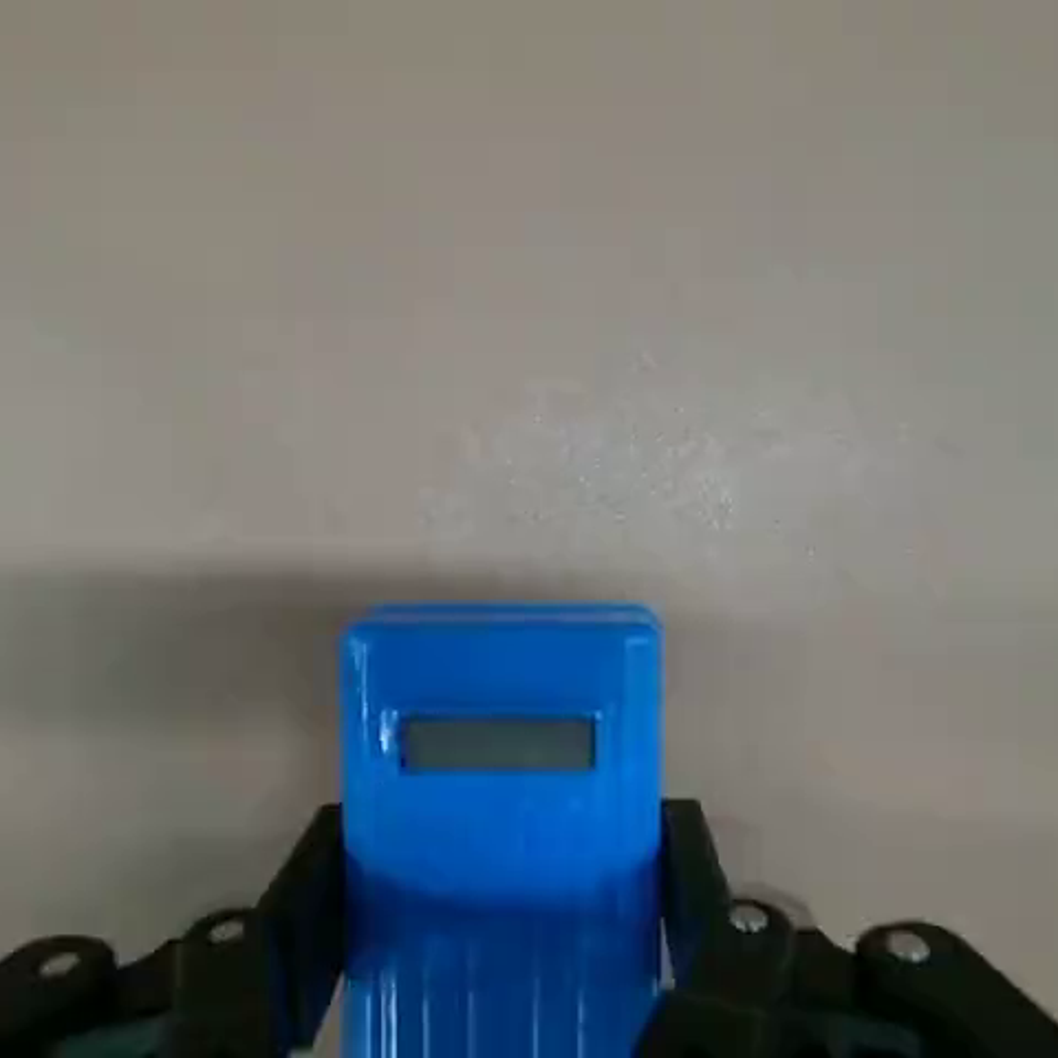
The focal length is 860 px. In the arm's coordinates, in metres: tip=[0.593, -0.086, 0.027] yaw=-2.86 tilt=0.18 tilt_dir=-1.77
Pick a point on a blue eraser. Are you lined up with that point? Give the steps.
Blue eraser: pixel (503, 774)
Spot straight below the gripper: (516, 831)
Error right in the picture ≈ -0.003 m
Error up in the picture ≈ 0.016 m
Picture right, in the arm's axes = (cos(yaw), sin(yaw)) = (cos(-2.86), sin(-2.86)) = (-0.961, -0.278)
Picture up, in the arm's axes = (-sin(yaw), cos(yaw)) = (0.278, -0.961)
Move = error right × picture right + error up × picture up = -0.003 × (-0.961, -0.278) + 0.016 × (0.278, -0.961) = (0.007, -0.015) m
Target = tip + move = (0.593, -0.086) + (0.007, -0.015) = (0.600, -0.101) m
Length of the move = √(0.007² + (-0.015)²) = 0.017 m
Lined up (within 0.02 m)? 0.017 < 0.02, so yes
